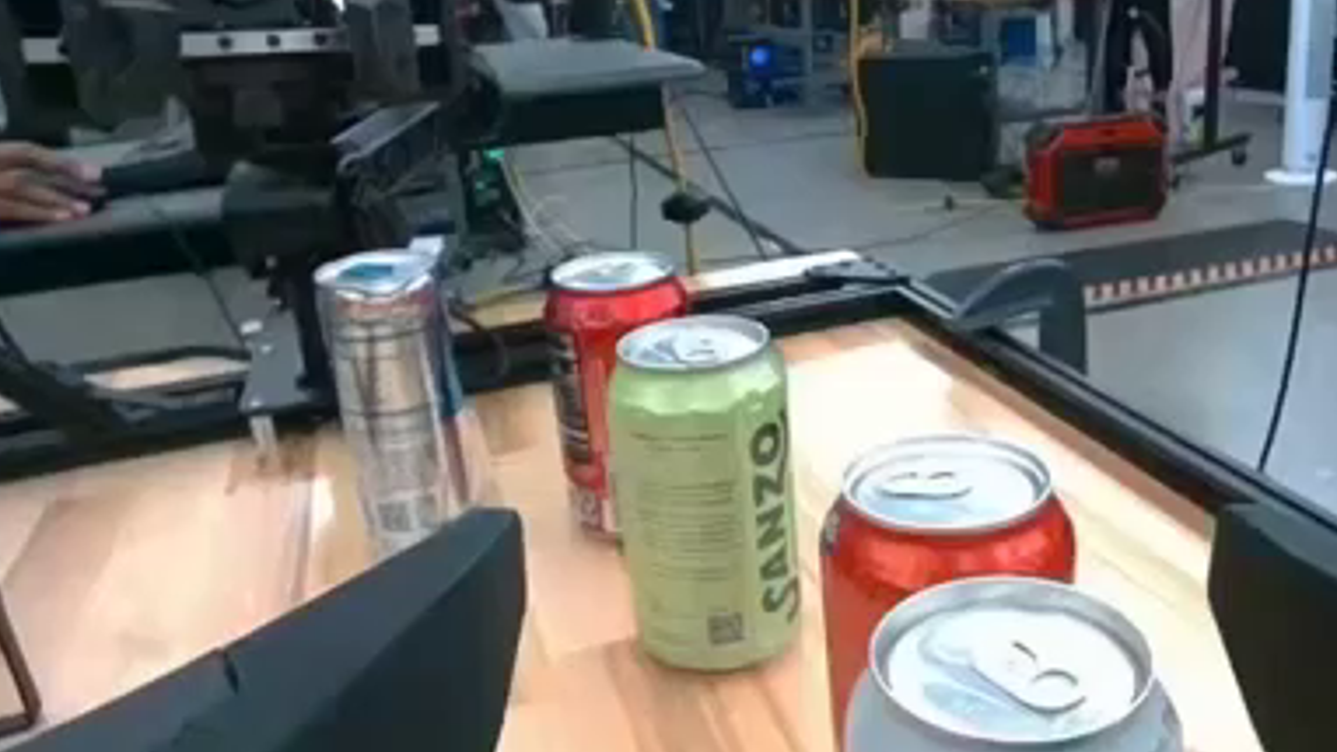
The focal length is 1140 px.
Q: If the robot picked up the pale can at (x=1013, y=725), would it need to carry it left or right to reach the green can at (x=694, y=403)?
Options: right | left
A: left
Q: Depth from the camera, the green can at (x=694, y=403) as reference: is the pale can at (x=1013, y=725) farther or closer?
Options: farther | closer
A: closer
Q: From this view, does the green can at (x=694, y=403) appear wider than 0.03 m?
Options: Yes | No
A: Yes
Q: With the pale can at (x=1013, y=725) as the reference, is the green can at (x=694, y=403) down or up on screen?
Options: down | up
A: up
